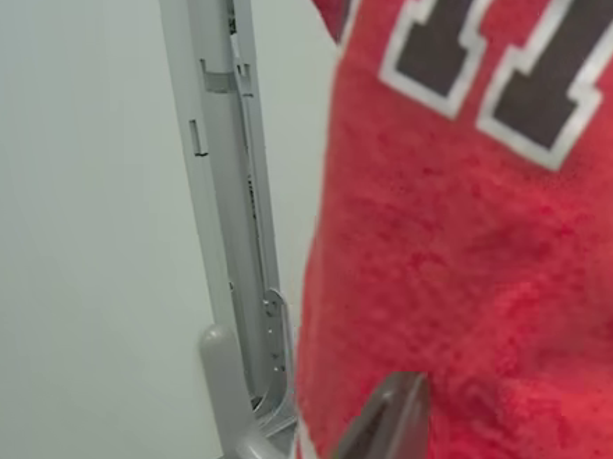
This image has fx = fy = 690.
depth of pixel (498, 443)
The scene depth at pixel (498, 443) is 9.5 cm.
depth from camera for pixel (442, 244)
The depth of pixel (442, 244) is 10.1 cm.
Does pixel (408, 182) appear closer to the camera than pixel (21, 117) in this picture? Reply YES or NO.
YES.
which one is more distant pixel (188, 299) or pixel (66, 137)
Checking pixel (188, 299) against pixel (66, 137), the farther from the camera turns out to be pixel (188, 299).
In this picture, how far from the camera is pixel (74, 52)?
The scene depth at pixel (74, 52) is 71.5 cm.
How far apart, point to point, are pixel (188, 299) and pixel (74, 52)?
The vector from pixel (188, 299) to pixel (74, 52) has a length of 25.8 cm.
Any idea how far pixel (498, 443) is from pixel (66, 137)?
The direct distance between pixel (498, 443) and pixel (66, 137) works out to 67.1 cm.
